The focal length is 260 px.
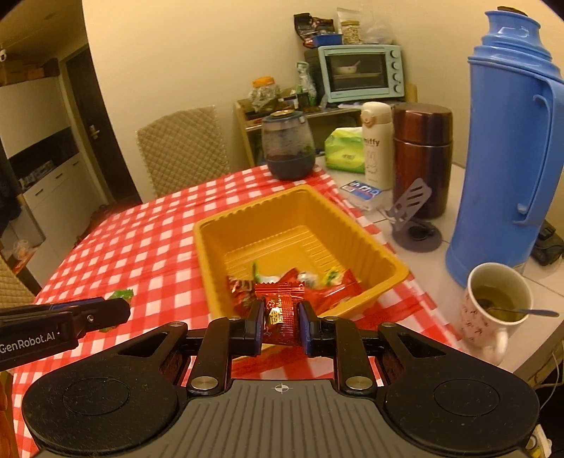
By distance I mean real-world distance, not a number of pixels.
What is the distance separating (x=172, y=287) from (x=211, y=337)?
369mm

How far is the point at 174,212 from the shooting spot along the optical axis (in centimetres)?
62.1

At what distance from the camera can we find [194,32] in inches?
40.64

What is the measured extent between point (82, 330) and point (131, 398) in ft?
0.298

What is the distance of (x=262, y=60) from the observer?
3.907ft

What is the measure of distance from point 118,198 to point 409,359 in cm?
366.2

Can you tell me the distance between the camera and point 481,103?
185mm

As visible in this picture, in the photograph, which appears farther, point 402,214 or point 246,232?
point 246,232

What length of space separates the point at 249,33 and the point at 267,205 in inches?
49.77

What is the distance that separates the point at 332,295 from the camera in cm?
29.5

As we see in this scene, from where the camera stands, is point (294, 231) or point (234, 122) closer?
point (294, 231)

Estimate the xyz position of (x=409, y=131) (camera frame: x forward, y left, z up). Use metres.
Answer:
(0.363, -0.208, 0.181)

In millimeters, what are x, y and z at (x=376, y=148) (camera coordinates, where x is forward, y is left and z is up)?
(478, -192, 190)

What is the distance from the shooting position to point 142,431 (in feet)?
0.121

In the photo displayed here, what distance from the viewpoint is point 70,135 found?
2.179 metres

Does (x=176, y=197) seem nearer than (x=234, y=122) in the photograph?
Yes

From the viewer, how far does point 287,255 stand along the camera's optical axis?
0.421m
